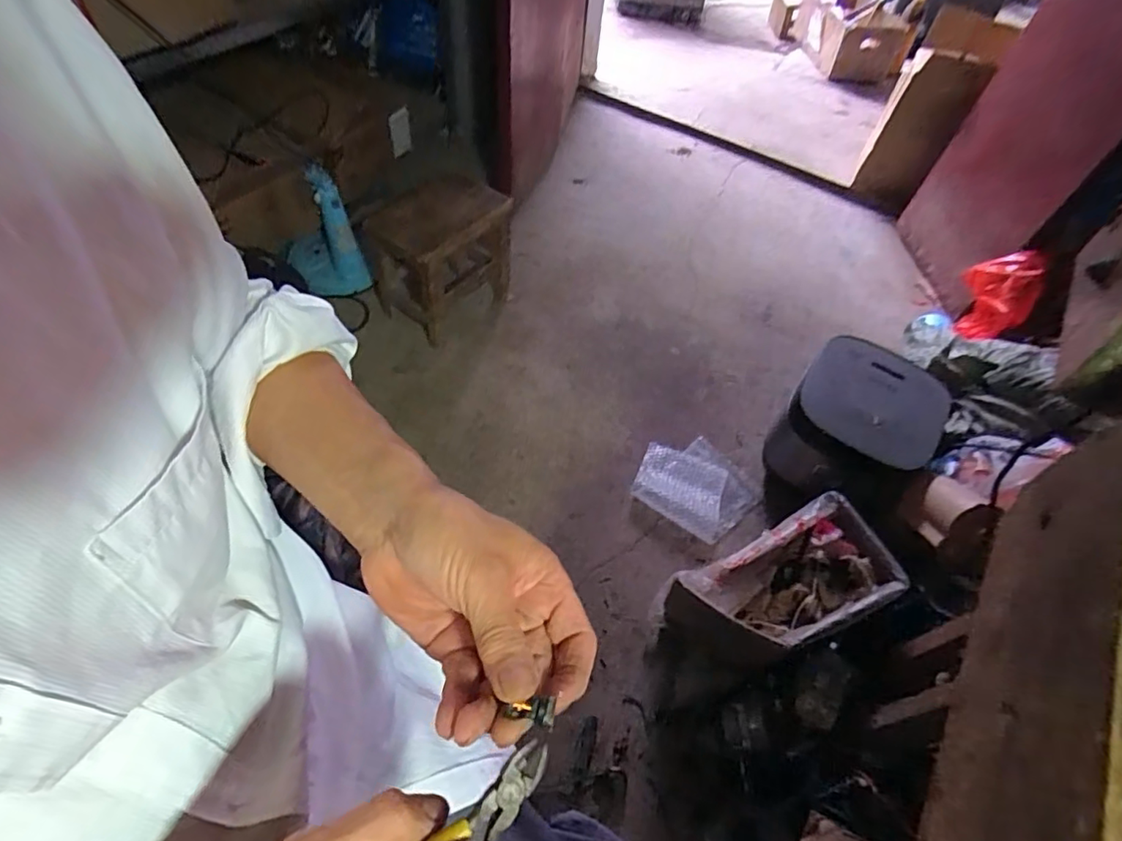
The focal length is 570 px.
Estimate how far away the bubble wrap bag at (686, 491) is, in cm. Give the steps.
Endpoints: (648, 444), (750, 510)
Actual size: about 25.2 cm
Size in the image = sqrt((750 - 648)^2 + (510 - 444)^2) = 121 px
Distance = focal length * actual size / size in the image = 570 * 25.2 / 121 = 118.7 cm
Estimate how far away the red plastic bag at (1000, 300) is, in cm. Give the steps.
Endpoints: (962, 280), (1045, 280)
Actual size: about 20.4 cm
Size in the image = 1045 - 962 = 83 px
Distance = focal length * actual size / size in the image = 570 * 20.4 / 83 = 140.1 cm
